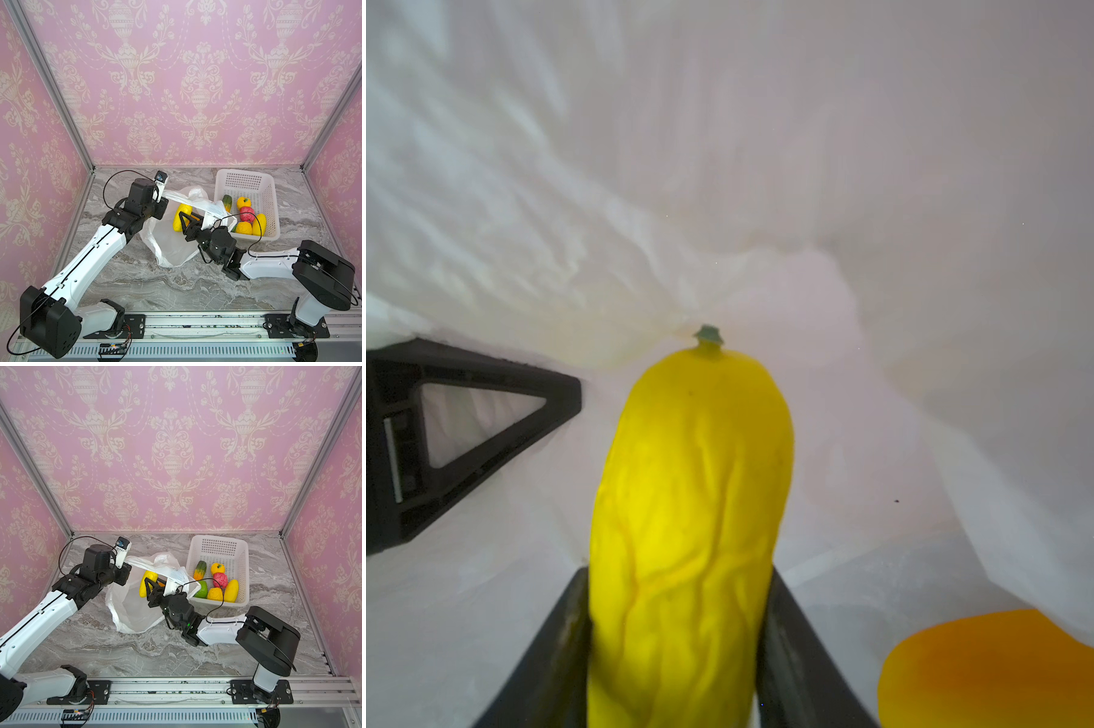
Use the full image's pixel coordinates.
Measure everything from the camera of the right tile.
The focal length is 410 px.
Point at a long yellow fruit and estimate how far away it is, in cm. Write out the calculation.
Position in the image: (685, 505)
Edge pixels: (592, 517), (774, 549)
Size in the image = sqrt((774 - 592)^2 + (549 - 517)^2) = 185 px
Physical size ≈ 3.4 cm
Depth = focal length * physical size / size in the image = 410 * 3.4 / 185 = 7.5 cm
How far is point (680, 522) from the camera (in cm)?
6.8
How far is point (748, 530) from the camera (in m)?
0.070
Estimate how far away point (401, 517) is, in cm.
13.9
